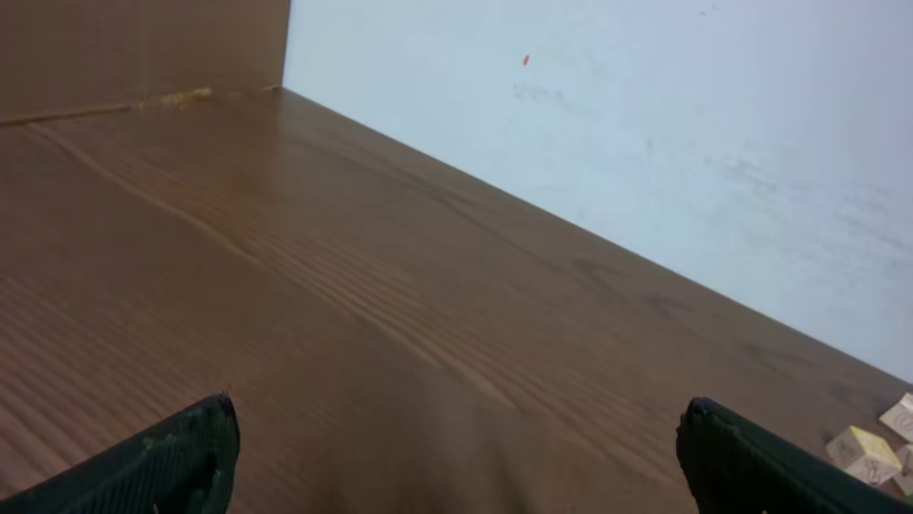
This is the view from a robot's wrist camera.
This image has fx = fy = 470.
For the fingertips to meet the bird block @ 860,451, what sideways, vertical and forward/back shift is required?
Right by 320 millimeters, then down by 227 millimeters, then forward by 190 millimeters.
